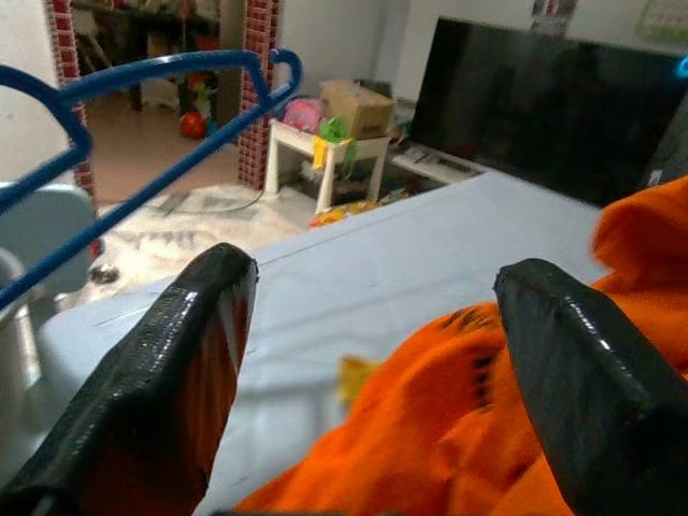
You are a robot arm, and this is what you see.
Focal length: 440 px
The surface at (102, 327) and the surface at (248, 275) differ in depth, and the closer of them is the surface at (248, 275).
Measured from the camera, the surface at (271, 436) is 9.1 inches away.
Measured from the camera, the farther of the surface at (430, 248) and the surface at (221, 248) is the surface at (430, 248).
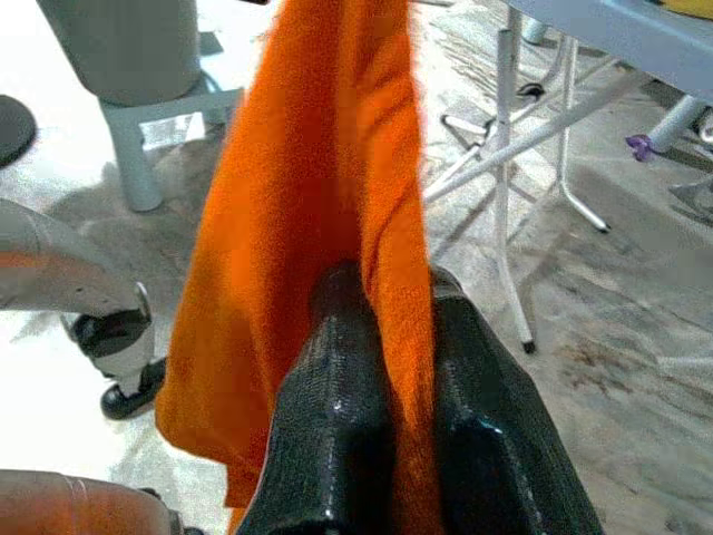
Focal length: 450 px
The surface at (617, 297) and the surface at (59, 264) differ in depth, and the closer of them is the surface at (59, 264).
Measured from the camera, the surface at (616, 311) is 43.3 inches away.
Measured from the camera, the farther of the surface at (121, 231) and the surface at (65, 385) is the surface at (121, 231).
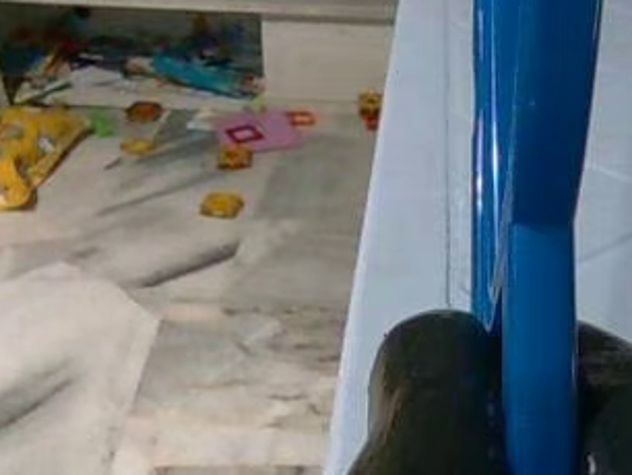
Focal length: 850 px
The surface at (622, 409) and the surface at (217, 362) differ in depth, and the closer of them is the surface at (622, 409).
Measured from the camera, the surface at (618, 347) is 3.1 inches away.
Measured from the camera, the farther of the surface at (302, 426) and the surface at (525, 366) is the surface at (302, 426).
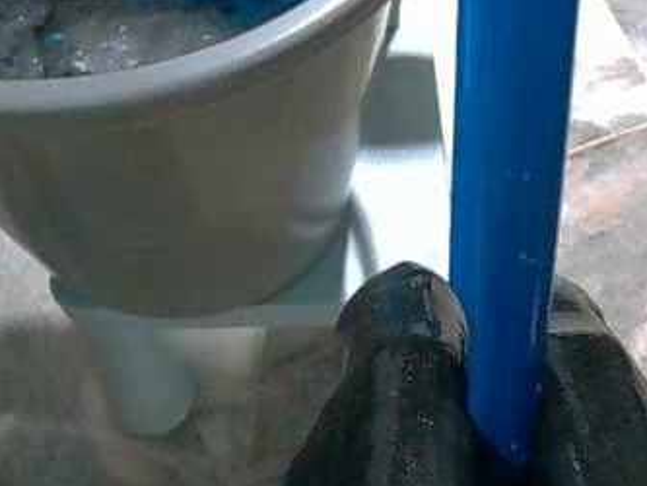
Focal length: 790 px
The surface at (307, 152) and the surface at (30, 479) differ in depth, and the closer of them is the surface at (307, 152).
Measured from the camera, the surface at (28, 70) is 12.5 inches away.
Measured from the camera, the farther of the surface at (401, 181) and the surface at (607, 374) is the surface at (401, 181).
